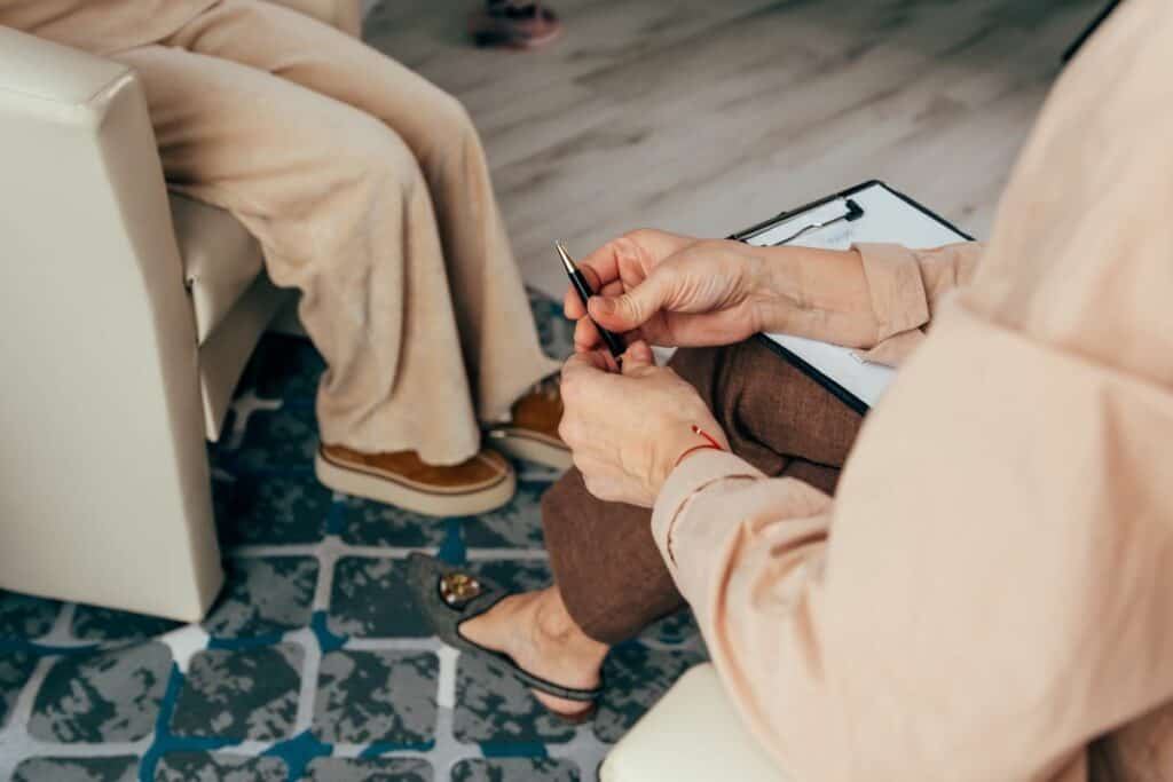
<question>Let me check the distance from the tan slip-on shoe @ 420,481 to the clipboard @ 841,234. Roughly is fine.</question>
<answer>They're about 71 cm apart.</answer>
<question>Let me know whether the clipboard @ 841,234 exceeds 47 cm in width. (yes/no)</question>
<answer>no</answer>
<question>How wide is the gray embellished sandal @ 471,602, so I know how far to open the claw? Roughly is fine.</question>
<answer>It measures about 9 cm.</answer>
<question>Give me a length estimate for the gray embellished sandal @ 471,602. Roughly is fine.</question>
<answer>It's 28 cm long.</answer>
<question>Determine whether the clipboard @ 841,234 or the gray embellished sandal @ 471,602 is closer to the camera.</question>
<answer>The clipboard is the nearer one.</answer>
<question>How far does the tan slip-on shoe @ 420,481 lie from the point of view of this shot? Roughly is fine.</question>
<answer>That's 210 cm.</answer>
